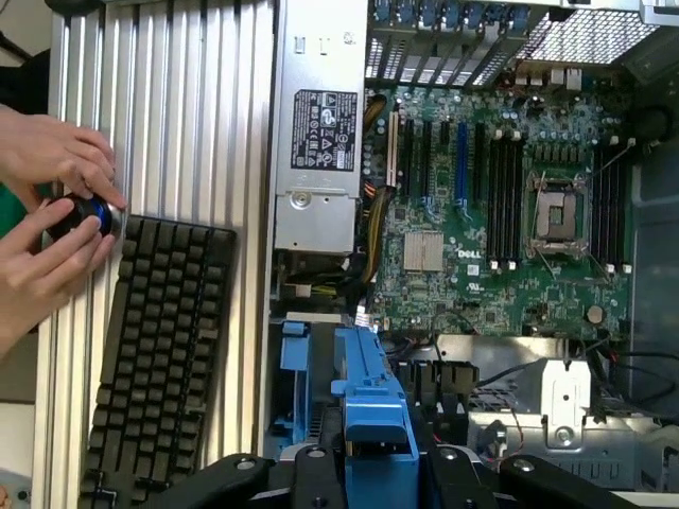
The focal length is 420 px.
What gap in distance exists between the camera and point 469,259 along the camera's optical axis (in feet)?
1.59

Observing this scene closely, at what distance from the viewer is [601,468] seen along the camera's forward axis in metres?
0.40

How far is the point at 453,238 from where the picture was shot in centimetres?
48.2

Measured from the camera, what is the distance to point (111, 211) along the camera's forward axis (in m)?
0.49

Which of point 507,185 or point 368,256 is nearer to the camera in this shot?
point 368,256

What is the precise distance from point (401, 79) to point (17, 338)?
511 mm

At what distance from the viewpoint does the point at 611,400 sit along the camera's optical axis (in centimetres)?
45.2

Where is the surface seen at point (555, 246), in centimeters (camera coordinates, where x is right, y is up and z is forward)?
(25.1, 1.5, 48.2)

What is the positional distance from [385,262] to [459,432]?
0.631 ft

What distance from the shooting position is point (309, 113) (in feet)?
1.10

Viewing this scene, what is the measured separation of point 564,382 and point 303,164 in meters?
0.32

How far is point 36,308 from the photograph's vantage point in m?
0.44

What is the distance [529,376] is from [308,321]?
250 millimetres

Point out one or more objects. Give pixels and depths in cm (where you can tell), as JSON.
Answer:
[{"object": "black keyboard", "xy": [160, 350], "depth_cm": 46.6}, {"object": "disk", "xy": [371, 407]}]

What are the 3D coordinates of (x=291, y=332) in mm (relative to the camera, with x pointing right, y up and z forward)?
(-38, -59, 336)

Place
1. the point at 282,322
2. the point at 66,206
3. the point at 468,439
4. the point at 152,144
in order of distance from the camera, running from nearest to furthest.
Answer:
the point at 282,322 → the point at 468,439 → the point at 66,206 → the point at 152,144

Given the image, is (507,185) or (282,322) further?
(507,185)

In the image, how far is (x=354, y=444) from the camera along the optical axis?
4.11 inches
